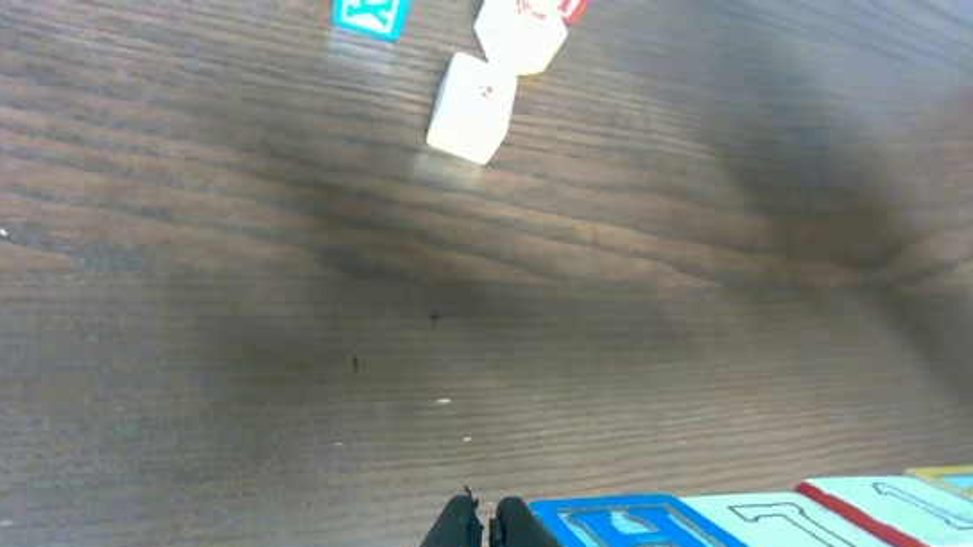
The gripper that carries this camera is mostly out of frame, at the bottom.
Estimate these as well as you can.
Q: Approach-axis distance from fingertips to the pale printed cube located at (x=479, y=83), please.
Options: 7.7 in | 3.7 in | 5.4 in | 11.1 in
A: 7.7 in
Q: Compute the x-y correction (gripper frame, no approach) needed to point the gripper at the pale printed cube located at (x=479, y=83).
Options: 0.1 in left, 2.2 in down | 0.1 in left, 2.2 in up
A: 0.1 in left, 2.2 in up
